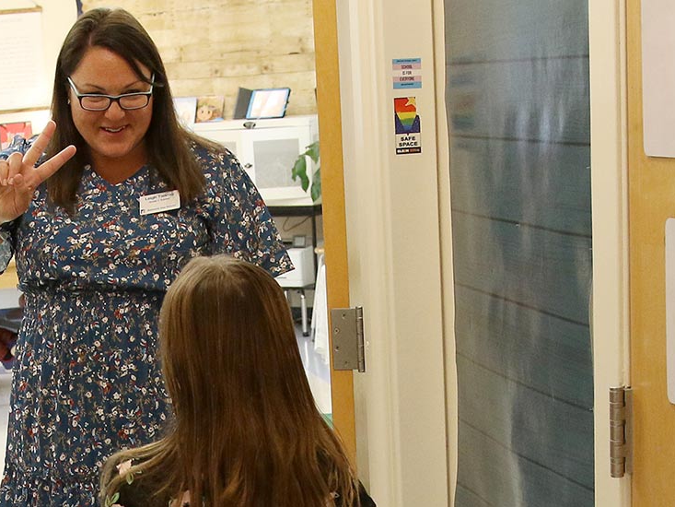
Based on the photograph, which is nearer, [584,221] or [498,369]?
[584,221]

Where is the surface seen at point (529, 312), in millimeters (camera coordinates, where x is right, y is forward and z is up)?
(282, 1935, -88)

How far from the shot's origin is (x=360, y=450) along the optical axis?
7.92 feet

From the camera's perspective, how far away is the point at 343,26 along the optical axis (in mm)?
2236

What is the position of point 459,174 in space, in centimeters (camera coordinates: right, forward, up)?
(20, 215, 13)

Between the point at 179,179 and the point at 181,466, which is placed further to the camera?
the point at 179,179

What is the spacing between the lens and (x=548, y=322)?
6.14ft

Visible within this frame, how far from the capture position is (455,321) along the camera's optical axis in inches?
88.2

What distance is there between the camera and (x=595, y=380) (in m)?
1.56

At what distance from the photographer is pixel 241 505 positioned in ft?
5.16

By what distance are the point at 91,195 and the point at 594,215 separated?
0.96 m

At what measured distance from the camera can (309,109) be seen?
25.4 ft

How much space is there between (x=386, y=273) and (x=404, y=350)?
0.14m

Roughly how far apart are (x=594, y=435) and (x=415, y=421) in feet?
2.15

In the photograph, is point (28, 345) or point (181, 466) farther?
point (28, 345)

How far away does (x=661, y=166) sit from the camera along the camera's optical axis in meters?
1.37

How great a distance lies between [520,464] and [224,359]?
0.65 m

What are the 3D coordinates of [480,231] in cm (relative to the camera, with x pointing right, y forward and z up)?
(23, 209, 3)

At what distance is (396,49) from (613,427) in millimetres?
869

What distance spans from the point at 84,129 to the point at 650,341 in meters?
1.09

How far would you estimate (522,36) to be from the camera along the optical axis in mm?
1865
